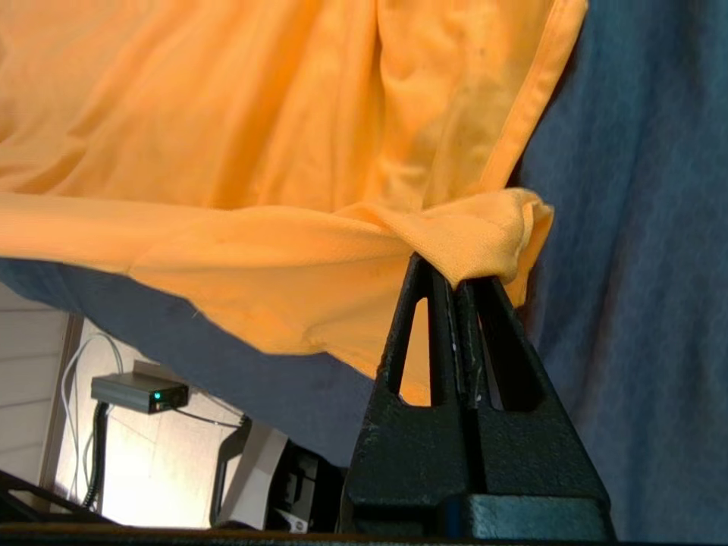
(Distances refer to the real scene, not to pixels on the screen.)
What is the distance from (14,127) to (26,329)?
1100 mm

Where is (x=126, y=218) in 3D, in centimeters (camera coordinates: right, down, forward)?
(-11.1, -2.6, 23.8)

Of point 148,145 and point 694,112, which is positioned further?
point 148,145

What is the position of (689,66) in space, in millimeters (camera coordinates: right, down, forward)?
(122, -77, 171)

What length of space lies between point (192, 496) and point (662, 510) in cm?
118.2

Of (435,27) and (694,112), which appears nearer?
(694,112)

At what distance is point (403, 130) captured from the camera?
0.236 m

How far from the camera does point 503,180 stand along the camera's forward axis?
0.208m

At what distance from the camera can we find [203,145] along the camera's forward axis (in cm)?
30.3

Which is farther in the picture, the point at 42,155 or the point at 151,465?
the point at 151,465

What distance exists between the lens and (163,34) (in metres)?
0.332

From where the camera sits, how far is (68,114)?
0.383 metres

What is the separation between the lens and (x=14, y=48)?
0.429 meters

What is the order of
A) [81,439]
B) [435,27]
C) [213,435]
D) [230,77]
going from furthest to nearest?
[81,439] → [213,435] → [230,77] → [435,27]

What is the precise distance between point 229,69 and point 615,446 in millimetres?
283

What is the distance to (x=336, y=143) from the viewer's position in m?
0.249

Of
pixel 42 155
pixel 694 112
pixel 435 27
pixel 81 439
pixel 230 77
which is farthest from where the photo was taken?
pixel 81 439

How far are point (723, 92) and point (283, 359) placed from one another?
23.9 cm

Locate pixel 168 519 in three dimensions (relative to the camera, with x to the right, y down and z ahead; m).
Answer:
(-0.476, 0.606, 1.229)

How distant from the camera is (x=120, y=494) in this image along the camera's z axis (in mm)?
1298

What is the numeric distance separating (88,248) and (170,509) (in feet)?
3.827

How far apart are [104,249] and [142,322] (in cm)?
15.1

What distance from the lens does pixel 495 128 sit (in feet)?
0.698
